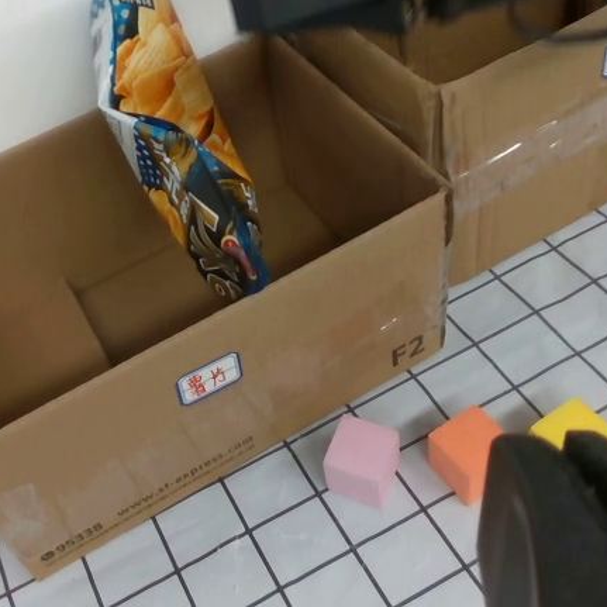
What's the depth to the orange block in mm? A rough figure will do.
It's roughly 500 millimeters from the lens.
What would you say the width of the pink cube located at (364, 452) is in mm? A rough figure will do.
Roughly 41 millimeters.
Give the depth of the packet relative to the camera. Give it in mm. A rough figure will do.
Depth: 477 millimeters.
